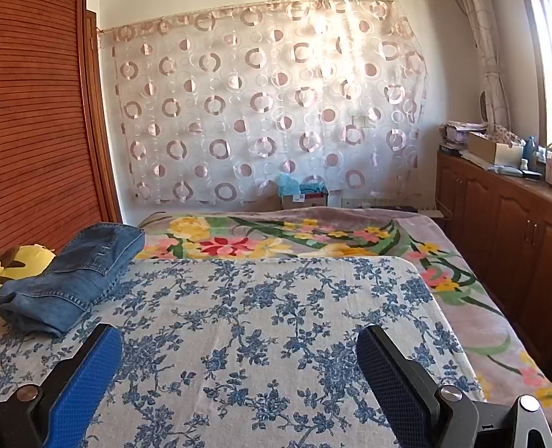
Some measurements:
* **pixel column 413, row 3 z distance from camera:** 5.4 ft
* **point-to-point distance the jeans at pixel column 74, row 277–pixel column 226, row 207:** 6.1 ft
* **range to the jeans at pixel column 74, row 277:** 1.2 ft
